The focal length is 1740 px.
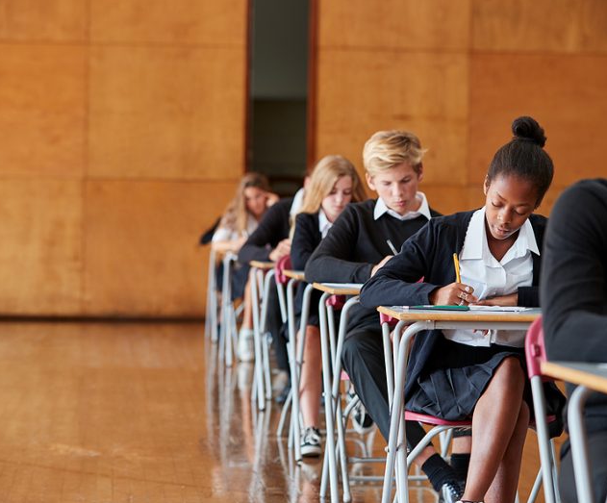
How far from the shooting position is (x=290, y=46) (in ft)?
48.4

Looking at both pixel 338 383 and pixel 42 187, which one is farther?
pixel 42 187

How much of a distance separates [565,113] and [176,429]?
28.7 ft

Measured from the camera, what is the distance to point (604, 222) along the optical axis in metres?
2.77

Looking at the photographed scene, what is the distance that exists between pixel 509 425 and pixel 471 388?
137 millimetres

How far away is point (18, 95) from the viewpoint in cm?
1456

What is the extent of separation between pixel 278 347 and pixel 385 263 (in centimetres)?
351

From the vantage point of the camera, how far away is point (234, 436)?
6.89 meters

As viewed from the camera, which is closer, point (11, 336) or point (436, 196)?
point (11, 336)

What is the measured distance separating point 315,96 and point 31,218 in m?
2.62

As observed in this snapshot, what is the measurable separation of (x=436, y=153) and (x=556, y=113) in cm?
112

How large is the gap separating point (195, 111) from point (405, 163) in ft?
30.4

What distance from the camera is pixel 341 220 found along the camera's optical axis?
5918mm

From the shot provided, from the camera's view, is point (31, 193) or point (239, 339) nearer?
point (239, 339)

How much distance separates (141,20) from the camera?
47.9 ft

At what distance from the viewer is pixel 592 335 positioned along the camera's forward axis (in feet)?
8.28

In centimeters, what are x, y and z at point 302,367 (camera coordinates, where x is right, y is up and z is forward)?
(0, -43, 645)

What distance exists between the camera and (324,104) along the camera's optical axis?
1483cm

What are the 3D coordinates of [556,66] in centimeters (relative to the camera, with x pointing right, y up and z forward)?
(218, 159, 1502)

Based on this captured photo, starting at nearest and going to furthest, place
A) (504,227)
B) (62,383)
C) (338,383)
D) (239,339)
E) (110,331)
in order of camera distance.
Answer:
(504,227) < (338,383) < (62,383) < (239,339) < (110,331)

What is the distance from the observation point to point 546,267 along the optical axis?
8.95 feet

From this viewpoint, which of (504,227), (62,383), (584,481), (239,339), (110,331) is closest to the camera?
(584,481)

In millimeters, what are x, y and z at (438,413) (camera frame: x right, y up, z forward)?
(304, -365, 3933)
